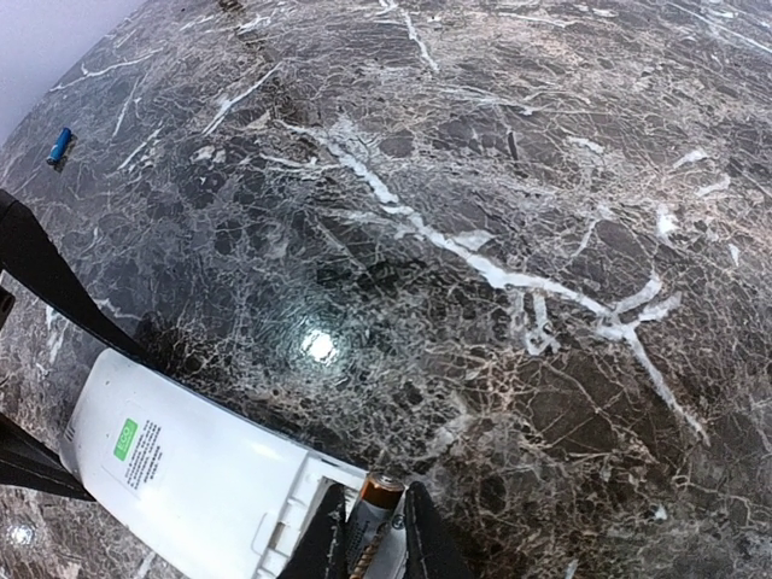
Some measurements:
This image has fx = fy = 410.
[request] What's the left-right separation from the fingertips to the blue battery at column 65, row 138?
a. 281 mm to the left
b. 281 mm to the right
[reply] a
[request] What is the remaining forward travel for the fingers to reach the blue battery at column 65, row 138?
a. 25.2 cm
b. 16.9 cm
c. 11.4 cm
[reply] a
